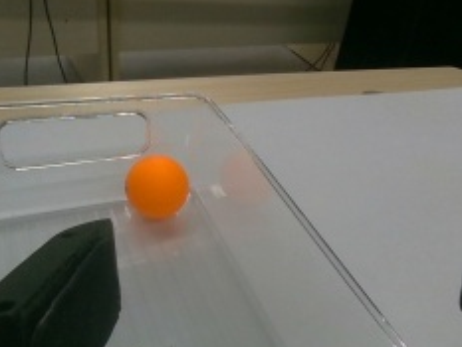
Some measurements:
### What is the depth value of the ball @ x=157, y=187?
about 26cm

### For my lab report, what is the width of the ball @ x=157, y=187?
about 4cm

